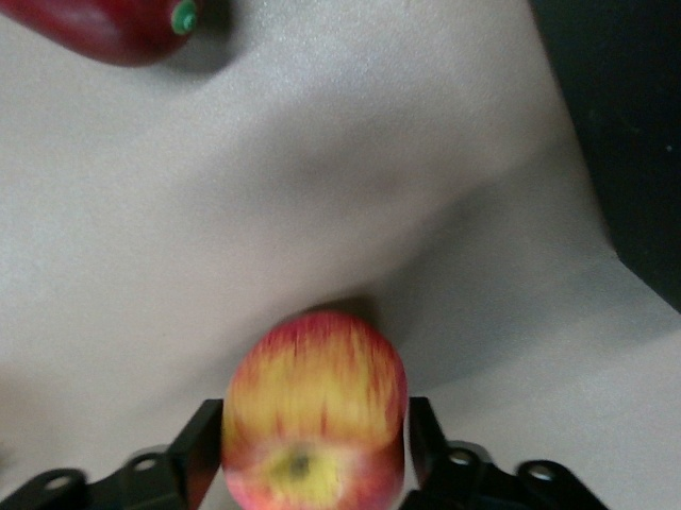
Input: Which of the point at 386,459 or the point at 551,439 is the shorter distance from the camera? Reply in plain English.
Output: I'd say the point at 386,459.
Input: What's the distance from my viewpoint to the point at 305,389? No need to be exact. Reply in plain English.
Output: Around 13 centimeters.
Input: Which sits further from the lens, the point at 610,362 or the box wall at 628,139? Reply in plain English.
Output: It would be the point at 610,362.
Input: For this image, determine the depth of the apple at 314,415. No need to be exact. Reply in plain English.
Output: That's 13 centimeters.
Input: Taking depth into account, what's the distance between the apple at 314,415 and the box wall at 628,139? No need to be exact. Reply in plain English.
Output: About 12 centimeters apart.
Input: Which of the point at 147,289 and the point at 253,124 is the camera farther from? Reply in plain English.
Output: The point at 147,289 is further away.
Input: Please tell me the depth of the point at 211,35 as seen from the camera. No need to be exact. Reply in plain English.
Output: About 14 centimeters from the camera.
